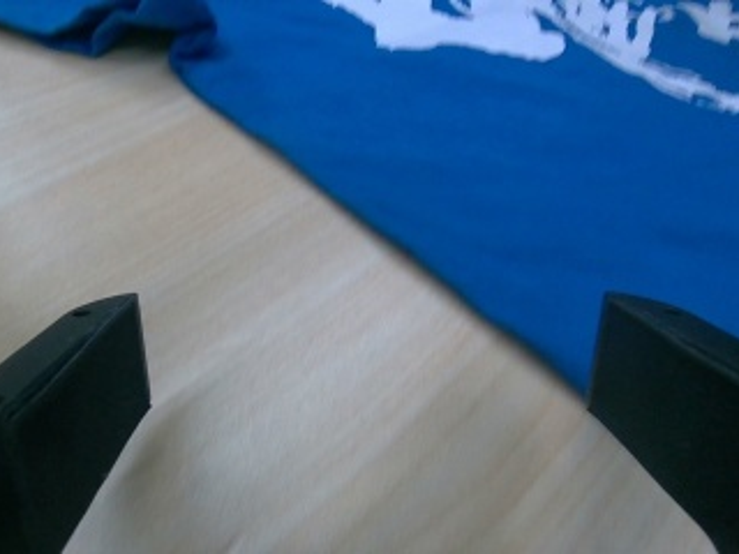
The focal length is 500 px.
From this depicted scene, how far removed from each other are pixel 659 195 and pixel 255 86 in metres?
0.134

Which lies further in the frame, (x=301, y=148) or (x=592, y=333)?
(x=301, y=148)

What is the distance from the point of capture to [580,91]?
0.187 m

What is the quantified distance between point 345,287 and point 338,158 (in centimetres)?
4.7

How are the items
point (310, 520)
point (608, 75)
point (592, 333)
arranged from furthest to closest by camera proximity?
point (608, 75) > point (592, 333) > point (310, 520)

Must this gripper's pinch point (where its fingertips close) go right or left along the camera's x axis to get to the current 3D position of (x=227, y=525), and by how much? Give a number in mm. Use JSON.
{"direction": "left", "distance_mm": 27}

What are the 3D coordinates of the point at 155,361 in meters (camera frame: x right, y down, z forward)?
(-0.049, 0.019, 0.110)

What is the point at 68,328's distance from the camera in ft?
0.231

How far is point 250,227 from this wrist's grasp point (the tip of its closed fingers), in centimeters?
4.5

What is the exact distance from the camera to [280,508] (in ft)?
0.316

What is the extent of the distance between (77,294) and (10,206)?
38mm

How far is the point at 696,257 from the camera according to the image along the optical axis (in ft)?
0.484

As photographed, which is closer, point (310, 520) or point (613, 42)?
point (310, 520)

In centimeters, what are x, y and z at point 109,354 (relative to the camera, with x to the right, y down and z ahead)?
(-3.9, 1.2, 7.2)

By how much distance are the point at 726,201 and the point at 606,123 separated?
4.4 centimetres

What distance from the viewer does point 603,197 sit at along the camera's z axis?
15.6 cm

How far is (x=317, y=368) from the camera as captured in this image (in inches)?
4.50

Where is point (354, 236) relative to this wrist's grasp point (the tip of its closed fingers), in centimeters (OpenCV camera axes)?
(-0.4, -1.9, 2.4)

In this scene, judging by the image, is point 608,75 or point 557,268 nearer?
point 557,268

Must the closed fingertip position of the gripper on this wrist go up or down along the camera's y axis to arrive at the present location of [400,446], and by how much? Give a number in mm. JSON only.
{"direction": "down", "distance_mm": 28}

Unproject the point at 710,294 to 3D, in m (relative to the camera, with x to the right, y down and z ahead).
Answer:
(0.090, 0.005, 0.141)

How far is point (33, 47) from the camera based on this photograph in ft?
0.561

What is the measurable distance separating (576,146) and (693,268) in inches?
2.05

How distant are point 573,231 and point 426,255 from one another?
0.045 meters

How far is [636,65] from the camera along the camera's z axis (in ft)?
0.658

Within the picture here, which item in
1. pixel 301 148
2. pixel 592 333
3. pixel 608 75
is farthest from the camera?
pixel 608 75

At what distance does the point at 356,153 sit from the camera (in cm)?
15.6
